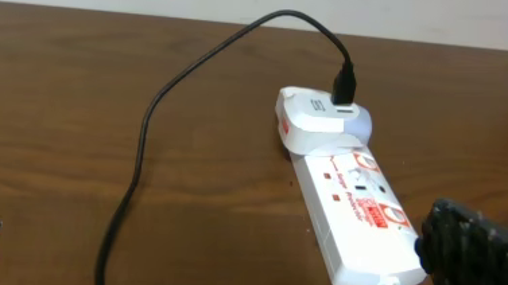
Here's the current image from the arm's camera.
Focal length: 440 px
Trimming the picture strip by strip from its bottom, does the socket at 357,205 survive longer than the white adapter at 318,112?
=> No.
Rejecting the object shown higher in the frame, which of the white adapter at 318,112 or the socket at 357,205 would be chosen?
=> The socket.
